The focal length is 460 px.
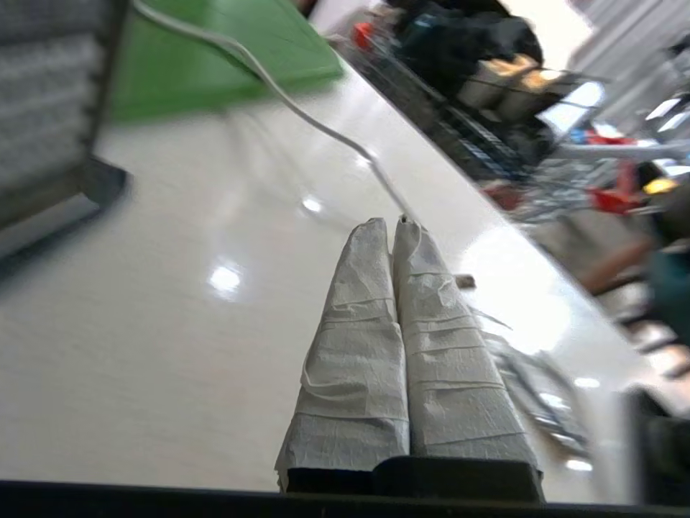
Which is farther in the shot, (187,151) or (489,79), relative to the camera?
(489,79)

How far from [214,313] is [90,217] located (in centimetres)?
10.5

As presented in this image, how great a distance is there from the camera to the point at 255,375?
0.332 meters

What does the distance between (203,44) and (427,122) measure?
0.708 meters

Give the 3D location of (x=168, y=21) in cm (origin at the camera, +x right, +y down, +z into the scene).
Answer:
(-17.5, -23.5, 45.7)

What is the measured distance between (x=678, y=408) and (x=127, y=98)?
77.8cm

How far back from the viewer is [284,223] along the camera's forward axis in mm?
433

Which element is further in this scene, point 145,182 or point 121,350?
point 145,182

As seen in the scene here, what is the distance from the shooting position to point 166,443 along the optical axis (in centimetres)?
27.5

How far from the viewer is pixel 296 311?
0.384 meters

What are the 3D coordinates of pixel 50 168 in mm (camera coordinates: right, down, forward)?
(-148, -45, 231)

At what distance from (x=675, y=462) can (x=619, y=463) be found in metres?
0.071

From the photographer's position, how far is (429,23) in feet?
3.304

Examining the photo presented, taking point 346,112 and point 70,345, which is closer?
point 70,345

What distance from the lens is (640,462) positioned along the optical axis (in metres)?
0.519

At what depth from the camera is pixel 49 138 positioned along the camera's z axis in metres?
0.214

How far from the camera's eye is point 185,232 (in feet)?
1.204
